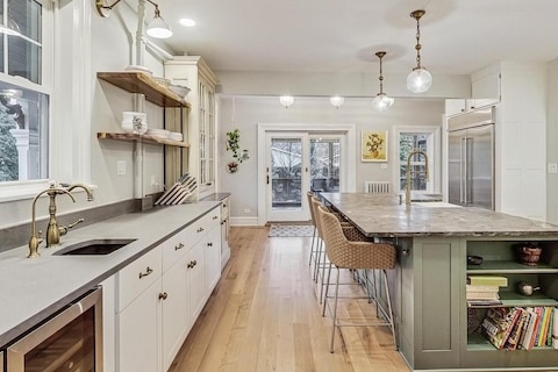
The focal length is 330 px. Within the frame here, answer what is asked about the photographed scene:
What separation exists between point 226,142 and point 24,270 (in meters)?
5.43

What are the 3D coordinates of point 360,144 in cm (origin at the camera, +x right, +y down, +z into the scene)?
(167, -85, 664)

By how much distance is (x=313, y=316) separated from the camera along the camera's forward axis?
277 centimetres

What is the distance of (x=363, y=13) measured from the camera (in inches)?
106

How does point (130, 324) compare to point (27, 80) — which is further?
point (27, 80)

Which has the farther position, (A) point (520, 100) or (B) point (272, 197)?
(B) point (272, 197)

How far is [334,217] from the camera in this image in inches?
92.7

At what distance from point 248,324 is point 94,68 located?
2120mm

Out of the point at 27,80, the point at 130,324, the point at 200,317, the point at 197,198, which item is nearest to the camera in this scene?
the point at 130,324

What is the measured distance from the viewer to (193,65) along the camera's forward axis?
345cm

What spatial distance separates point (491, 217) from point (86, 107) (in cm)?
283

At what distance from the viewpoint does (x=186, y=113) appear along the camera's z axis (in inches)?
138

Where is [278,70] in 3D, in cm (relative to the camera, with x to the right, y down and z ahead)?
(0, -155, 436)

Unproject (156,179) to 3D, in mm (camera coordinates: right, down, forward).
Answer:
(-1147, -69, 3195)

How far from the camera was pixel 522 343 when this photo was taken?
2.01 metres

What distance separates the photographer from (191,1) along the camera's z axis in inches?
101

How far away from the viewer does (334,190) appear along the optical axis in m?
7.00

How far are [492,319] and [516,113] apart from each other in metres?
2.99

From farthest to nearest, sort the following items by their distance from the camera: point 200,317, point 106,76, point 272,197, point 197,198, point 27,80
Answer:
point 272,197, point 197,198, point 200,317, point 106,76, point 27,80

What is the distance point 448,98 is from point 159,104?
3884 mm

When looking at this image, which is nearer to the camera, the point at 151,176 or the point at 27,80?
the point at 27,80

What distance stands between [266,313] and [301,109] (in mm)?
4579

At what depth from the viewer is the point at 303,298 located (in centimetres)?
316
